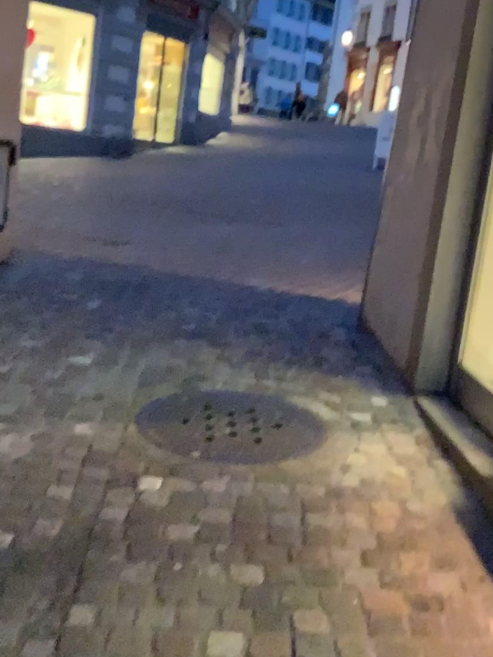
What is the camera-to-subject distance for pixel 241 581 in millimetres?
2487

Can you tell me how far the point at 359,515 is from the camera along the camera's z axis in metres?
2.91

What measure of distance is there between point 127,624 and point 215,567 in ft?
1.14

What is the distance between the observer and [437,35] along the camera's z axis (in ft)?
13.6

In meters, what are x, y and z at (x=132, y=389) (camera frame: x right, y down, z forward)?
(-0.46, 0.24, 3.80)

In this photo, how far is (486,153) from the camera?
3.78 meters

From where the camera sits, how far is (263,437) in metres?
3.47

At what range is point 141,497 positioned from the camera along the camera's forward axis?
115 inches

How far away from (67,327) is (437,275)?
1.79 meters

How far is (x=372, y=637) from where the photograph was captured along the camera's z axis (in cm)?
227

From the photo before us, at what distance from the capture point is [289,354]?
447 cm

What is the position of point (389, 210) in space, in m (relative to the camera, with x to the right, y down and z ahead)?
(0.72, -0.59, 4.62)

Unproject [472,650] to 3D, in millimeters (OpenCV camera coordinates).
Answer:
(540, 767, 2252)

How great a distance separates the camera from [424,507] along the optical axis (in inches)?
119
